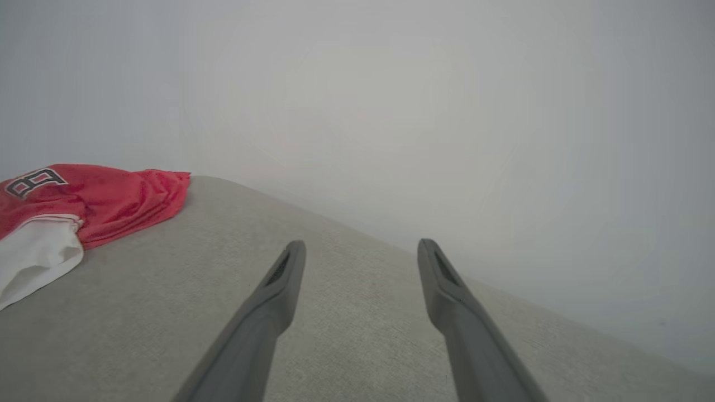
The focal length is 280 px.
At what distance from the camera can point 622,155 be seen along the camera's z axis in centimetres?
34.5

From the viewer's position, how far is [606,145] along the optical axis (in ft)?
1.146

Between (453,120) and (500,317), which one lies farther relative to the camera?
(453,120)

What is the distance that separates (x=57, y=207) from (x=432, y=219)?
0.540 meters

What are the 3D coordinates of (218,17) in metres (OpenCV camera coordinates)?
(-0.286, -0.380, 0.561)

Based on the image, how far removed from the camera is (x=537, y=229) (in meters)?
0.425

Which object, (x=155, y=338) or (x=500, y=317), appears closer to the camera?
(x=155, y=338)

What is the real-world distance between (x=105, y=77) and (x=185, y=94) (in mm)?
232

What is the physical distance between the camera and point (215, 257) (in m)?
0.338

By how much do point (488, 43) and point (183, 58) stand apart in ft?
2.215

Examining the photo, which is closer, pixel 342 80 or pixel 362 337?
pixel 362 337

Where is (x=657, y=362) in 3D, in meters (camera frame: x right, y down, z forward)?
(0.320, 0.173, 0.275)

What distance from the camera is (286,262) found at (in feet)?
0.314

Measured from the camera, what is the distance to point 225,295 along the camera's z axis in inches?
11.39

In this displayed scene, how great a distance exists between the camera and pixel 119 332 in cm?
24.3

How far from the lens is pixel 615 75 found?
0.321 meters

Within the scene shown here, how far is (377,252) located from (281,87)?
38.6 centimetres
